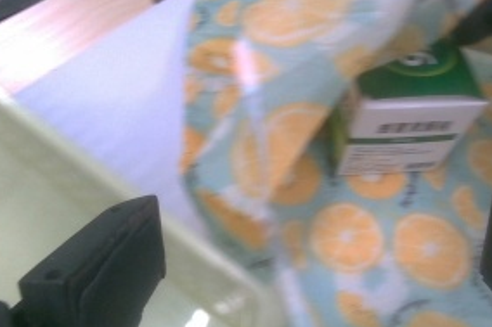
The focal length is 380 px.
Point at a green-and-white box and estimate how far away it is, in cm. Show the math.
Position in the image: (411, 106)
Endpoints: (335, 145), (478, 88)
Size in the image = √((478 − 335)² + (145 − 88)²) = 154 px
Physical size ≈ 8.9 cm
Distance = focal length × physical size ÷ size in the image = 380 × 8.9 ÷ 154 = 22.0 cm
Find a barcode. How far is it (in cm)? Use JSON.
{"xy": [430, 125], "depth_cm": 22.3}
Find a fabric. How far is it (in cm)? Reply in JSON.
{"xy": [361, 243], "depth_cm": 24.2}
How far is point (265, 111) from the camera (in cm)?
14.7
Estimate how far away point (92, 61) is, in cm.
30.0
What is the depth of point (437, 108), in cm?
21.0
